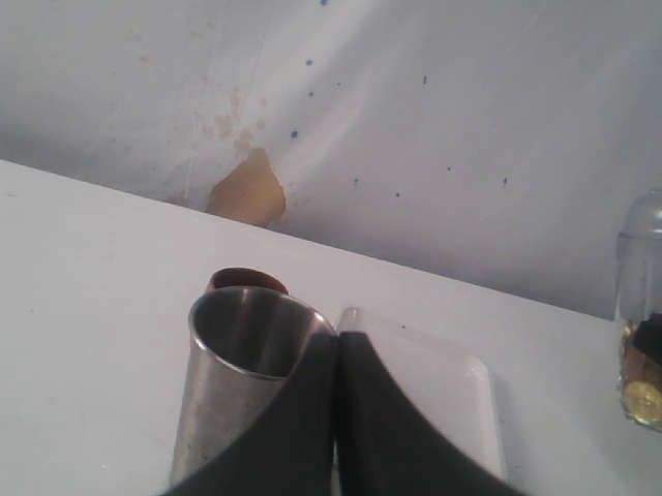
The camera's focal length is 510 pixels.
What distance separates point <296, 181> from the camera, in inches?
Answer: Approximately 31.3 in.
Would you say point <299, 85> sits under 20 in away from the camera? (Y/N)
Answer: N.
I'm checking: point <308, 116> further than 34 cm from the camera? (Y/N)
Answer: Y.
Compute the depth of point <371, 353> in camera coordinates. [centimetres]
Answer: Approximately 10.1 cm.
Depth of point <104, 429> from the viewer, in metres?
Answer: Estimated at 0.354 m.
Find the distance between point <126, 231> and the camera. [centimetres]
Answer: Approximately 61.7 cm.
